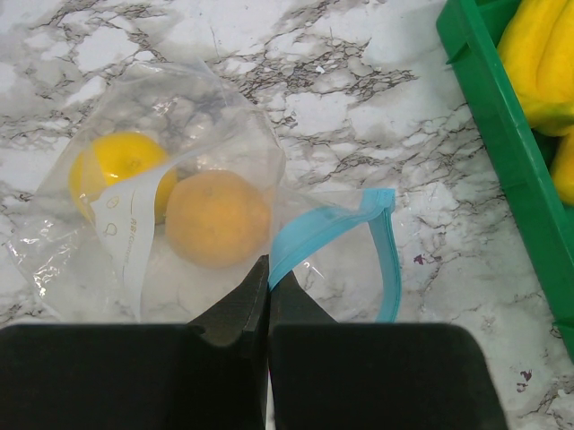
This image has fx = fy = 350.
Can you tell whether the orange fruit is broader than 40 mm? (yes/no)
Yes
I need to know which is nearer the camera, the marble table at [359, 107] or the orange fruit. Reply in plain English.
The orange fruit is nearer.
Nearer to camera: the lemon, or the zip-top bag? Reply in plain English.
It looks like the lemon is nearer.
